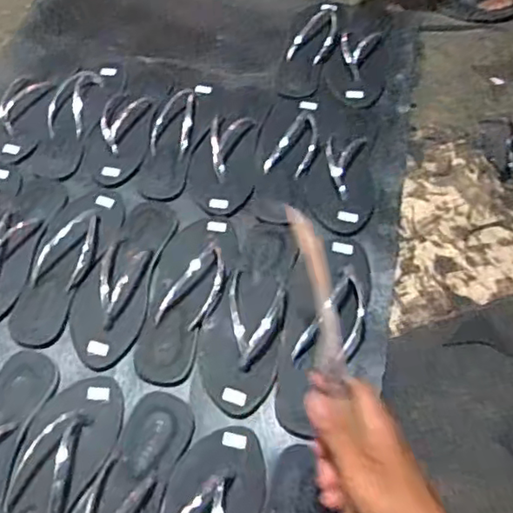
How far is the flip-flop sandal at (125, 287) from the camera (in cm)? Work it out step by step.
Edge pixels: (148, 203), (88, 369)
True size ≈ 22.9 cm
Size in pixels = √((148 − 88)² + (369 − 203)²) = 177 px
Focal length ≈ 600 px
Distance from the camera = focal length × true size ÷ size in pixels = 600 × 22.9 ÷ 177 = 77.6 cm
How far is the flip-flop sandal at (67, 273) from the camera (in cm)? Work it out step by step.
Edge pixels: (103, 192), (18, 345)
True size ≈ 23.4 cm
Size in pixels = √((103 − 18)² + (345 − 192)²) = 175 px
Distance from the camera = focal length × true size ÷ size in pixels = 600 × 23.4 ÷ 175 = 80.2 cm
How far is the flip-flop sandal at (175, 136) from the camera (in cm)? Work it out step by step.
Edge pixels: (199, 84), (154, 200)
True size ≈ 19.0 cm
Size in pixels = √((199 − 154)² + (200 − 84)²) = 124 px
Distance from the camera = focal length × true size ÷ size in pixels = 600 × 19.0 ÷ 124 = 91.9 cm
